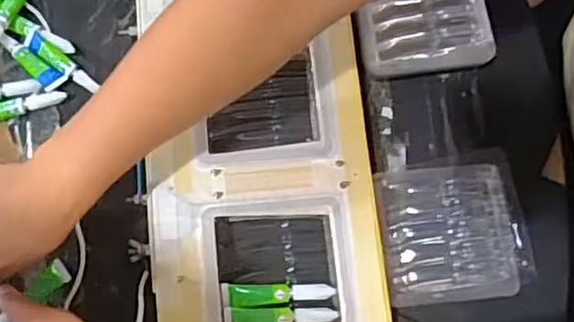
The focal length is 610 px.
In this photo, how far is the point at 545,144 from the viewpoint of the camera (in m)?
0.53

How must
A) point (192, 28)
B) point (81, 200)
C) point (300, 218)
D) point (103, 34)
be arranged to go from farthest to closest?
point (103, 34) → point (300, 218) → point (81, 200) → point (192, 28)

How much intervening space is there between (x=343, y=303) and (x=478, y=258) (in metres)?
0.12

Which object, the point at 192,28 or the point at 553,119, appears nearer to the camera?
the point at 192,28

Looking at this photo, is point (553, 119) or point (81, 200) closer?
point (81, 200)

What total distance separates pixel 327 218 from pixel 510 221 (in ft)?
0.49

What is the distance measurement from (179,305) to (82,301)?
8.7 centimetres

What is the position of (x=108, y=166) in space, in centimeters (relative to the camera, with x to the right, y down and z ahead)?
(-11.2, 0.3, 37.4)

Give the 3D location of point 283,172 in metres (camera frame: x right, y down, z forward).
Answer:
(-0.004, 0.009, 0.467)

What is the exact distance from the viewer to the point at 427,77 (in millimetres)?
527

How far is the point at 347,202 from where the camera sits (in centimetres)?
46.7

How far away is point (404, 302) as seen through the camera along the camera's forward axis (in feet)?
1.57

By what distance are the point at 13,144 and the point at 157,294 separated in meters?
0.18

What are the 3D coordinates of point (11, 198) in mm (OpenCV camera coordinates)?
(-178, 25, 380)

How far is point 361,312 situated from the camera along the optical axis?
1.486 feet

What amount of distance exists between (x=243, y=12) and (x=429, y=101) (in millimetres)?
243

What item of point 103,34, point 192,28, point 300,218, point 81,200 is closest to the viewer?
point 192,28

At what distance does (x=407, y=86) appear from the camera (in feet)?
1.73

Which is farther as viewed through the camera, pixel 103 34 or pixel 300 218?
pixel 103 34

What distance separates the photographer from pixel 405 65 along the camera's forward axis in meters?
0.50

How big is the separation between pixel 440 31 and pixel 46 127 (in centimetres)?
33.6

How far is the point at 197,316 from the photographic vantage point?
441mm

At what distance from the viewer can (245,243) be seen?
1.501 ft
